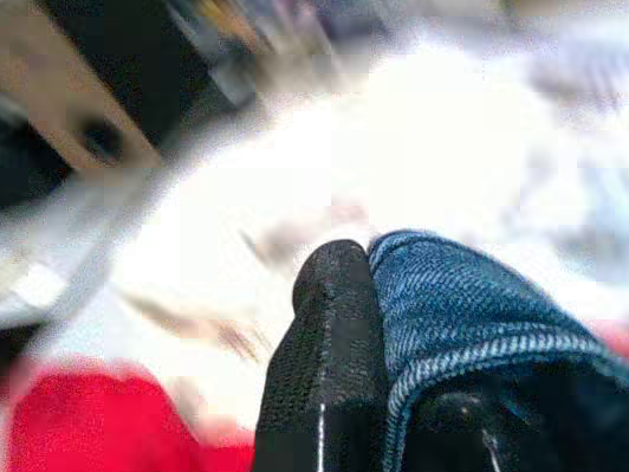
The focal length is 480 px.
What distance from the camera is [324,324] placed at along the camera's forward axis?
63 mm

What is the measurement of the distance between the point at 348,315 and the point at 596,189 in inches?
9.00

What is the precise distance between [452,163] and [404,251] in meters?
0.208

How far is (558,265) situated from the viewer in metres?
0.229

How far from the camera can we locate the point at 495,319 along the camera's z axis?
6.2 cm

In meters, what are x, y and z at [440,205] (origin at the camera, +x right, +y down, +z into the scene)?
(0.070, -0.017, 0.264)

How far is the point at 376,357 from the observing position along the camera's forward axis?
0.196ft

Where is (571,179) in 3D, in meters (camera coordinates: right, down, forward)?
(0.137, -0.030, 0.248)

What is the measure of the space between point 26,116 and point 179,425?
822mm

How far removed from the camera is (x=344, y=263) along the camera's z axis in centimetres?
8.0

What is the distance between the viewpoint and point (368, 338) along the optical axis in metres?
0.062

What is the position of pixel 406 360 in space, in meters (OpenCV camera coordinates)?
(0.012, 0.016, 0.061)

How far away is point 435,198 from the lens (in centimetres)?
26.8

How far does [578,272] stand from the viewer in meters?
0.224

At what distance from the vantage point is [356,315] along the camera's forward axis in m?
0.065

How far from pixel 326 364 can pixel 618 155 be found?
0.263 metres

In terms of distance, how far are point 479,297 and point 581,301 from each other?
0.613 ft
